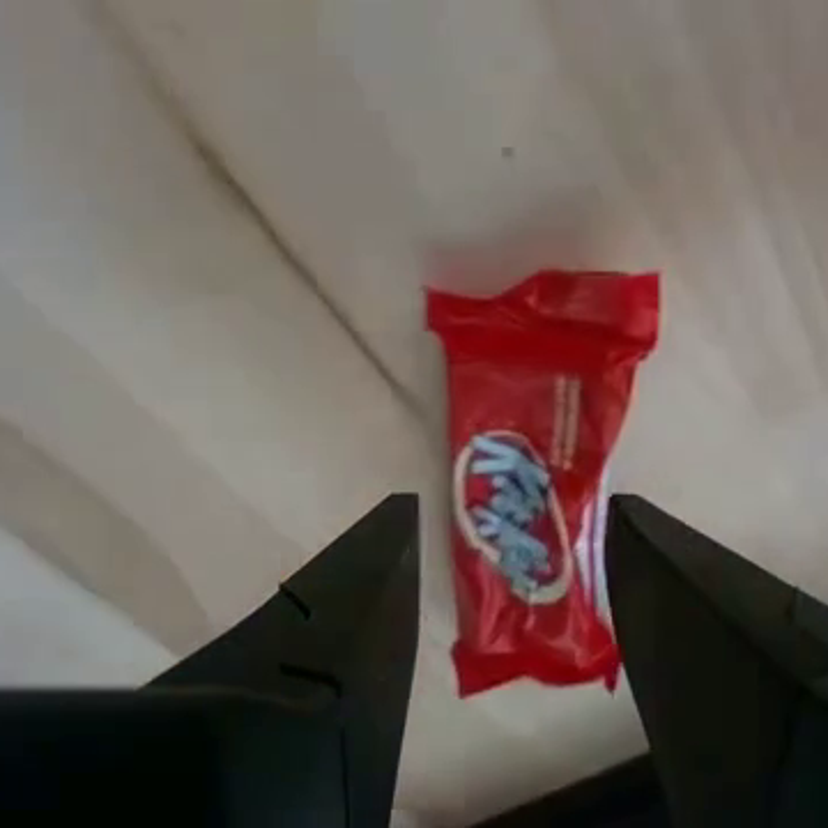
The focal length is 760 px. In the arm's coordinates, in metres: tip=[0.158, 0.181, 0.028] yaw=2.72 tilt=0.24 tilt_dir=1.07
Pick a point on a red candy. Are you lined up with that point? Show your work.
Red candy: pixel (548, 343)
Going straight down, the gripper lands at: (528, 446)
Error right in the image ~ 0.002 m
Error up in the image ~ 0.017 m
Image right, in the arm's axes = (cos(yaw), sin(yaw)) = (cos(2.72), sin(2.72)) = (-0.912, 0.409)
Image up, in the arm's axes = (-sin(yaw), cos(yaw)) = (-0.409, -0.912)
Move = error right * image right + error up * image up = 0.002 * (-0.912, 0.409) + 0.017 * (-0.409, -0.912) = (-0.009, -0.015) m
Target = tip + move = (0.158, 0.181) + (-0.009, -0.015) = (0.149, 0.166) m
Length of the move = sqrt((-0.009)**2 + (-0.015)**2) = 0.017 m
Lined up (within 0.02 m)? 0.017 < 0.02, so yes
